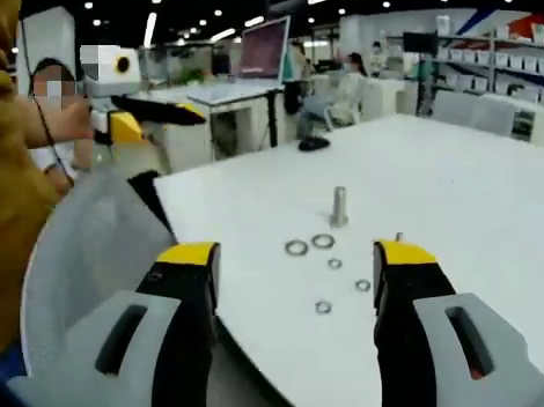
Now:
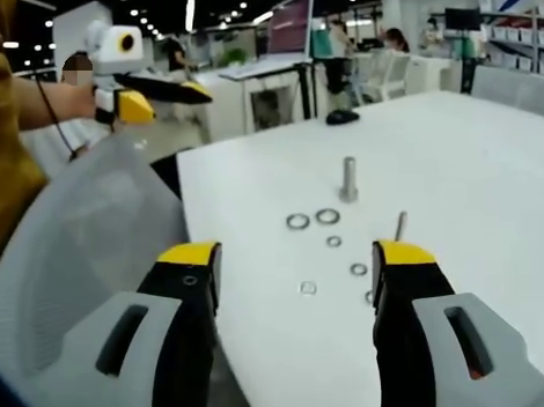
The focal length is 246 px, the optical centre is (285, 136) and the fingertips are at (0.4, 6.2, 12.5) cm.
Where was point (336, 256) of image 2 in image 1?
[337, 276]
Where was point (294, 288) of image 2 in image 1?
[302, 310]
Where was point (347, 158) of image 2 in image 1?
[338, 188]
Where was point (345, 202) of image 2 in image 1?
[336, 228]
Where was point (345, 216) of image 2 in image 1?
[339, 240]
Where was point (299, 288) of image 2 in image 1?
[308, 308]
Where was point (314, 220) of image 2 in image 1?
[311, 245]
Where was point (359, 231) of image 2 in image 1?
[354, 253]
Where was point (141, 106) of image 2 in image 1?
[131, 128]
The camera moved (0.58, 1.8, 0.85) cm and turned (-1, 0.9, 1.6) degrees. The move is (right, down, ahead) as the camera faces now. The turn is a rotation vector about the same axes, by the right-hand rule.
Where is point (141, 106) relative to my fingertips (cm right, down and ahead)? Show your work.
Same point in image 1: (131, 128)
Lens distortion: too large to triangulate
Estimated depth ~ 18.7 cm
Right of the camera ~ -12.5 cm
Down from the camera ~ -2.5 cm
From the fingertips = (right, down, depth) - fingertips = (-12.5, -2.5, 18.7) - (0.4, 6.2, 12.5) = (-12.9, -8.7, 6.2) cm
Between the fingers? no
